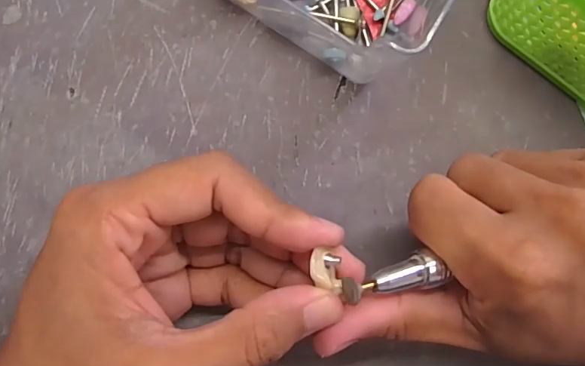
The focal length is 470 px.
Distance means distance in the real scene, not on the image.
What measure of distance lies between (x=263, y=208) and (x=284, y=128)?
0.220 feet

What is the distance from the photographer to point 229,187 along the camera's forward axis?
131 millimetres

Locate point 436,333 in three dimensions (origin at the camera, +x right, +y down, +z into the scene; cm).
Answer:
(5.0, 5.3, 15.1)

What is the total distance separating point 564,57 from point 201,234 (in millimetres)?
176

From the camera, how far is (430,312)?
0.15m

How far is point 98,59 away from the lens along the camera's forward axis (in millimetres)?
187

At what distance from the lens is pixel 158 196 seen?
12.8cm

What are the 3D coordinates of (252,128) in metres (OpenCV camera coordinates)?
(-0.017, -0.023, 0.191)

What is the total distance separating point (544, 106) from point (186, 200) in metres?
0.18

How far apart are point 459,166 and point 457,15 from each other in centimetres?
8.8

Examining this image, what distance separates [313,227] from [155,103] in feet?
0.31

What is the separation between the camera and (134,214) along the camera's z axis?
125 mm

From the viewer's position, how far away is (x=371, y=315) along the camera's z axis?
14.4 cm

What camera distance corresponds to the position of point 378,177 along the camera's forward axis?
196 mm

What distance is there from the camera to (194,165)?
0.13 metres

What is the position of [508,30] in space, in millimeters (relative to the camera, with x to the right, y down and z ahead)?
(103, -68, 193)

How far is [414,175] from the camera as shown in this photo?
19.7 cm
